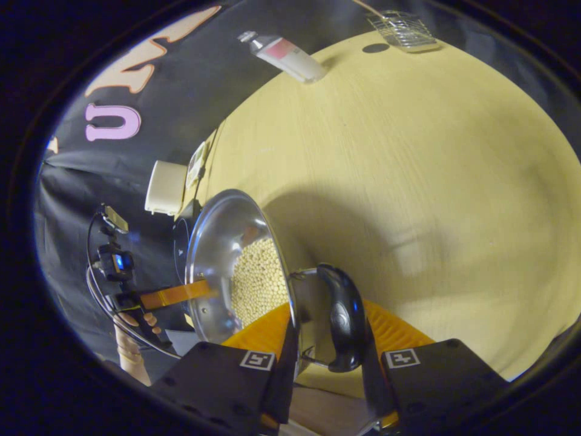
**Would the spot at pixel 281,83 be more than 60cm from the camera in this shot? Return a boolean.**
False

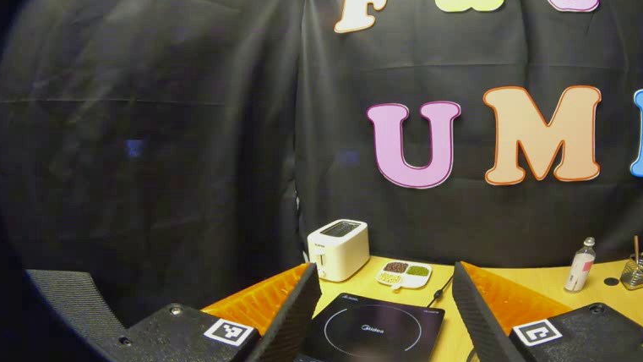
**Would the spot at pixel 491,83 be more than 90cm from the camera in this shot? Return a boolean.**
False

